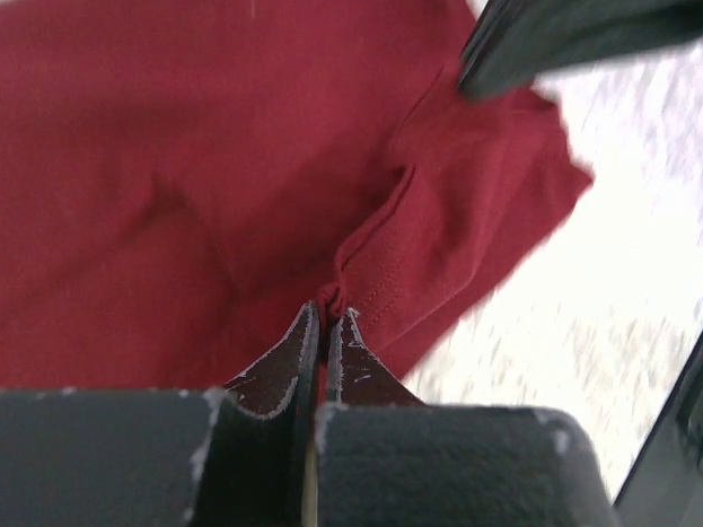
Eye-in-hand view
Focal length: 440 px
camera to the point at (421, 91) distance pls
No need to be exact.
~28cm

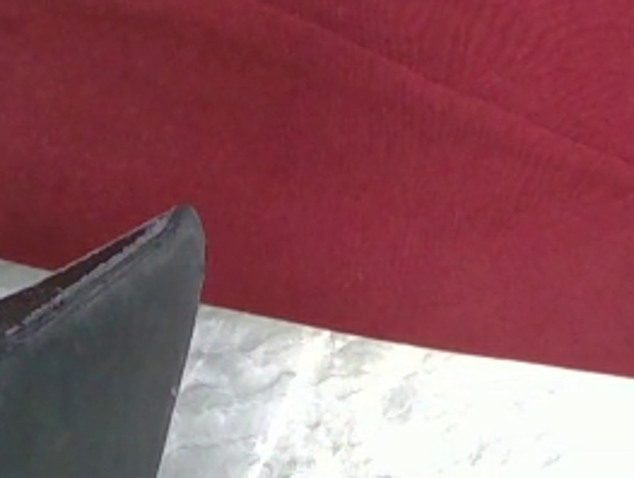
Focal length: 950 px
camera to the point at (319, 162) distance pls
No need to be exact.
~29cm

